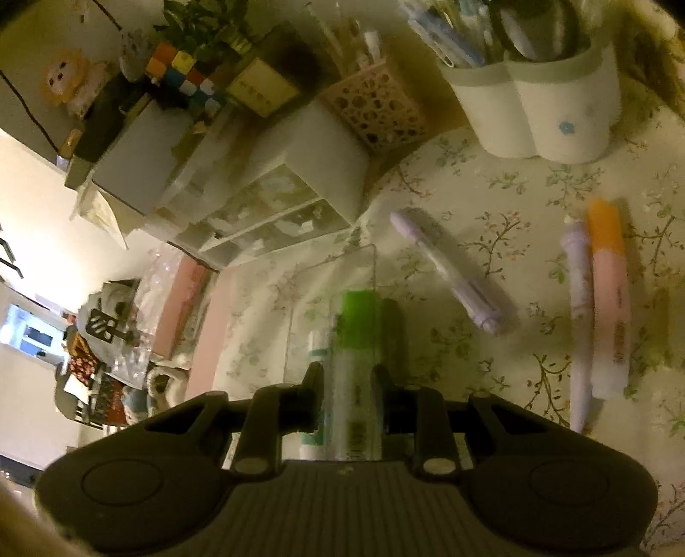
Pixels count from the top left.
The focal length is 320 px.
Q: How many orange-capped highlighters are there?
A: One
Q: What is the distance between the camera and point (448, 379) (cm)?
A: about 17.8 centimeters
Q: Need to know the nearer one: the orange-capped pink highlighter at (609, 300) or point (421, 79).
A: the orange-capped pink highlighter at (609, 300)
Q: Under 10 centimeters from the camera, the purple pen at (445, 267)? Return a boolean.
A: false
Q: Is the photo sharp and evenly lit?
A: No, it looks soft and grainy, with a dim desk and a brighter area at the left.
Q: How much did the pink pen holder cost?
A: Can't tell from the photo
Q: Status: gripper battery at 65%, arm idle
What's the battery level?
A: 65%
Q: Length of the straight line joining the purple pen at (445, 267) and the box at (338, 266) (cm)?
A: about 10.0 centimeters
